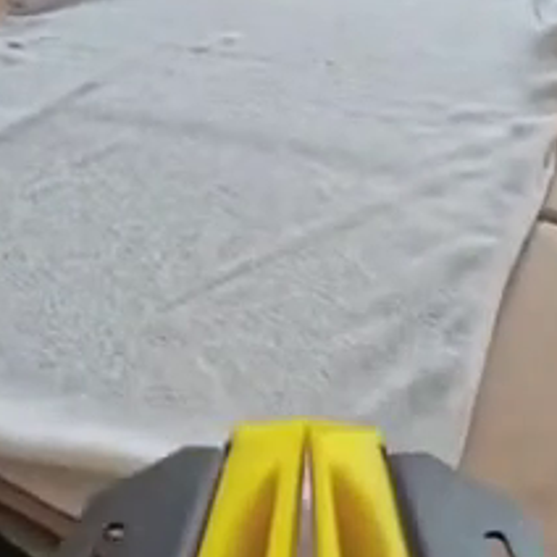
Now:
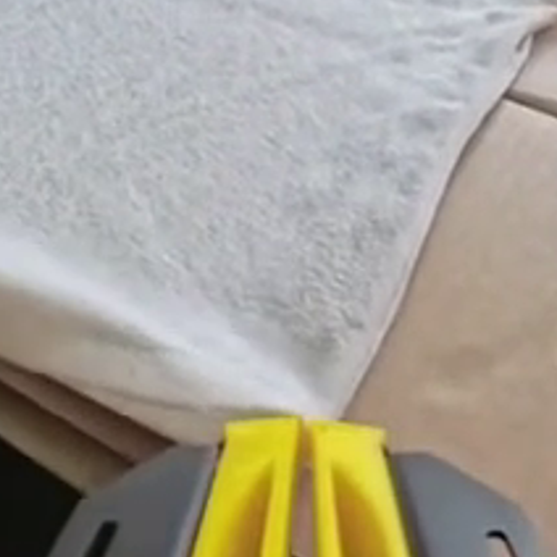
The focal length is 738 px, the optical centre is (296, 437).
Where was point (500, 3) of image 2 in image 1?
[522, 114]
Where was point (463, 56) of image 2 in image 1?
[494, 181]
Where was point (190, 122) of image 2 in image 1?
[247, 280]
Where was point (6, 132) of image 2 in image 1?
[73, 302]
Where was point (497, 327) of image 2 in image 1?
[556, 464]
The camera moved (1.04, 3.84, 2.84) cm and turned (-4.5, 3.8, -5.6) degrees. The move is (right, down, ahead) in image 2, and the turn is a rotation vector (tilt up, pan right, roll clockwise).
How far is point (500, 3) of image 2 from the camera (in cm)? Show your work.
In image 1: (522, 114)
Lens distortion: too large to triangulate
Estimated depth ≈ 40.2 cm
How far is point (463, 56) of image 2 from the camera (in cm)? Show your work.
In image 1: (494, 181)
Lens distortion: too large to triangulate
Estimated depth ≈ 35.8 cm
